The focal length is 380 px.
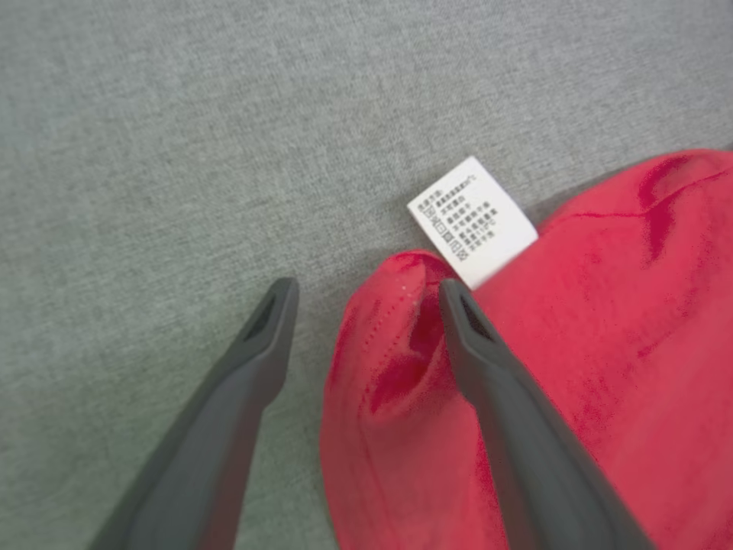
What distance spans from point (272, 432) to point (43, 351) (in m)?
0.07

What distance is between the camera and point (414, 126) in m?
0.12

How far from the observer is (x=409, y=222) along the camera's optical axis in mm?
115

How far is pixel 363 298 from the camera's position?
0.350 ft

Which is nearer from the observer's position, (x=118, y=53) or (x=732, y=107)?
(x=118, y=53)

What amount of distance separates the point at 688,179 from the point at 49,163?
20.6 cm

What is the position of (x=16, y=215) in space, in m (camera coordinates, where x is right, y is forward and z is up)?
(-0.095, 0.101, 0.016)

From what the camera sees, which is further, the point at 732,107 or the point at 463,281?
the point at 732,107

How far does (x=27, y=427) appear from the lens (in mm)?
100

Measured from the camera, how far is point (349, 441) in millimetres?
109

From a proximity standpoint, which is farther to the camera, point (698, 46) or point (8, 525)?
point (698, 46)

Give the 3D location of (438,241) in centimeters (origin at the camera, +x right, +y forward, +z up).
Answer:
(2.1, 10.7, 1.0)

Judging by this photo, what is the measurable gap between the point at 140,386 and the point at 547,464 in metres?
0.10

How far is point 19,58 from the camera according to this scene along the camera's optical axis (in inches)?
4.10

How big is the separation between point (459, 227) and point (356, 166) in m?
0.04

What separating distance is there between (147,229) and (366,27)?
0.09 meters

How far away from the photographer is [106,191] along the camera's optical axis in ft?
0.34

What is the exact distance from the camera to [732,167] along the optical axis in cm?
12.9

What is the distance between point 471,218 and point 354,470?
80mm

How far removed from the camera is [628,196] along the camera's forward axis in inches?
4.92

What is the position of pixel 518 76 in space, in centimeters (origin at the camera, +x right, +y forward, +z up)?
(5.1, 12.2, 6.7)
